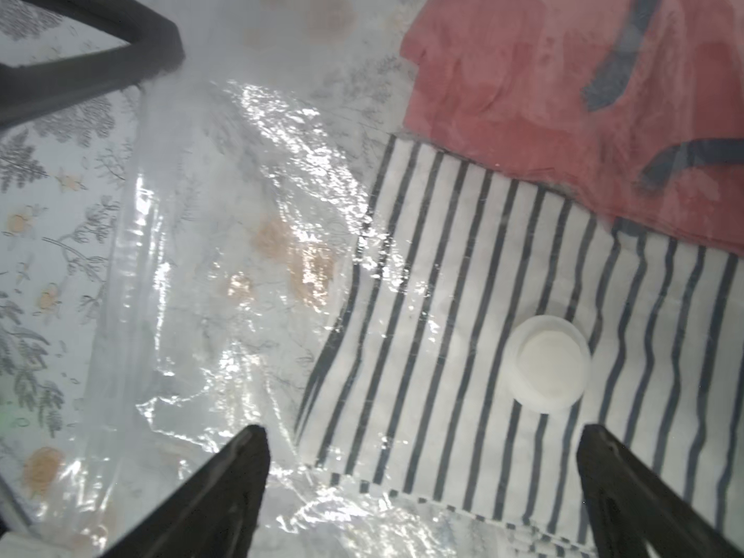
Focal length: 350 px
From the tips of the fingers, how far forward along the approach axis is the cloth at column 478, row 252? Use a full sentence. In the gripper's forward direction, the gap from the tips to the cloth at column 478, row 252 measures 15cm.
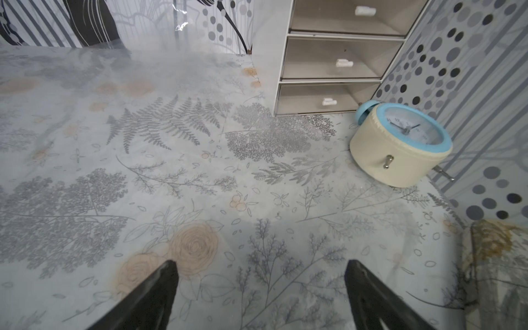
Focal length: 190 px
From the tips of the fingers, how far forward along the approach axis is the alarm clock at column 400, row 143? Use a full sentence. In the gripper's forward direction, the gap from the tips to the alarm clock at column 400, row 143 measures 11cm.
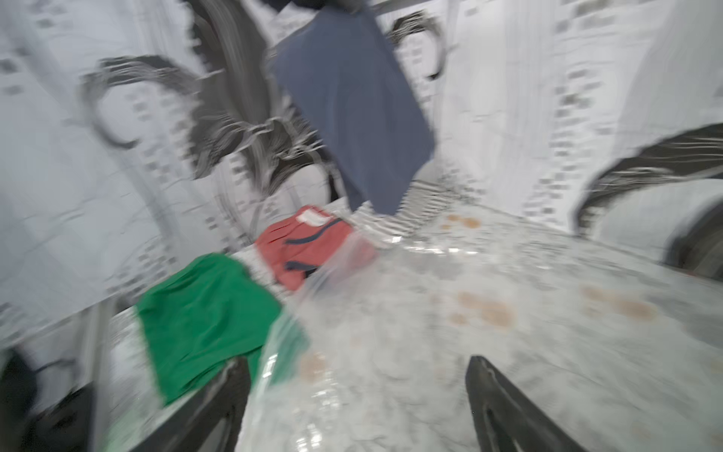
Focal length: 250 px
From the tips of the fingers, how far forward along the approach axis is the navy garment at column 335, row 64? Use a full sentence. In the gripper's forward direction, the gap from the tips to the navy garment at column 335, row 64 measures 30cm.
